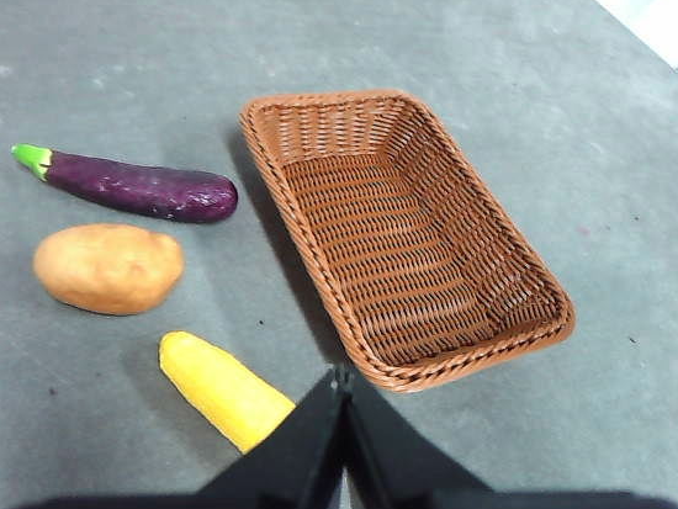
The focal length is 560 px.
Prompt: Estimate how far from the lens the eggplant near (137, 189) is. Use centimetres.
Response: around 43.6 cm

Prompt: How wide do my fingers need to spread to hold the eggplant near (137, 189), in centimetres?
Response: around 3.8 cm

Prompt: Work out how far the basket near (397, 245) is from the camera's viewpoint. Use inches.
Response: around 20.1 in

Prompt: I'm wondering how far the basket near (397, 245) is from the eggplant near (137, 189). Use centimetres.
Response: around 22.6 cm

